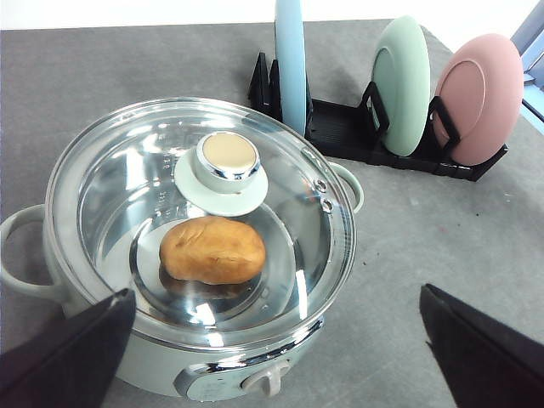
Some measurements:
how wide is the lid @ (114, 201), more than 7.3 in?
Yes.
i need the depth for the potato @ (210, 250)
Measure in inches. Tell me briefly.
Approximately 13.2 in.
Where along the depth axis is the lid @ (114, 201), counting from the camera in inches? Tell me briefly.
Maybe 13.8 in.
